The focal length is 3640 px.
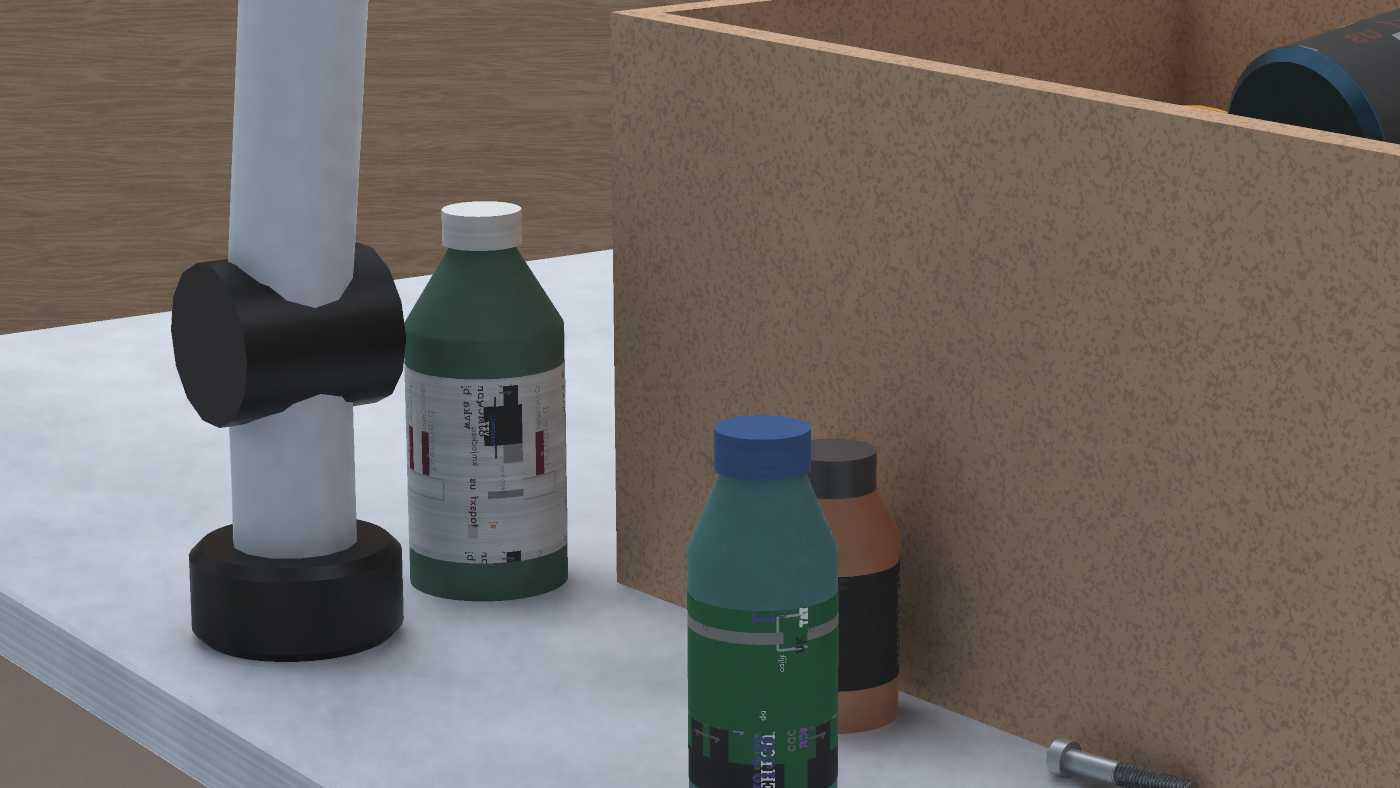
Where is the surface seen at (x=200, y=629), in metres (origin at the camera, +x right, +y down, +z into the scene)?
(-0.181, 0.085, 1.317)

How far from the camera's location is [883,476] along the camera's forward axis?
125.8 cm

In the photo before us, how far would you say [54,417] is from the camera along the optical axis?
165.0 centimetres

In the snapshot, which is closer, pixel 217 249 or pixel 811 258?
pixel 811 258

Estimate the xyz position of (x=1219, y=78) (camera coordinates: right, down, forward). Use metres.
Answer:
(0.214, -0.130, 1.499)

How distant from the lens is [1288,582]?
111.0 cm

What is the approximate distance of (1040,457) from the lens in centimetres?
119.2

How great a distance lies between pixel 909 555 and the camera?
1.253 meters

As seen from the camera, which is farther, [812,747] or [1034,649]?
[1034,649]

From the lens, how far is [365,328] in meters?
1.296

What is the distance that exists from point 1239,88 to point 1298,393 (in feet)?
0.563

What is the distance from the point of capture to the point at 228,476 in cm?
155.0

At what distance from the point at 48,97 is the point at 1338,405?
3.445m

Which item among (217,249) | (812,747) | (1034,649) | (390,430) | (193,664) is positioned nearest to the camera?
(812,747)

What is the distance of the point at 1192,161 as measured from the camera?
1115 mm

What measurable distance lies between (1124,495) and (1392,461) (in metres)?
0.116

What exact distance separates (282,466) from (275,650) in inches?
2.59

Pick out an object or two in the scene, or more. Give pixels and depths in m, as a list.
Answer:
- bottle (485, 418): 1.356 m
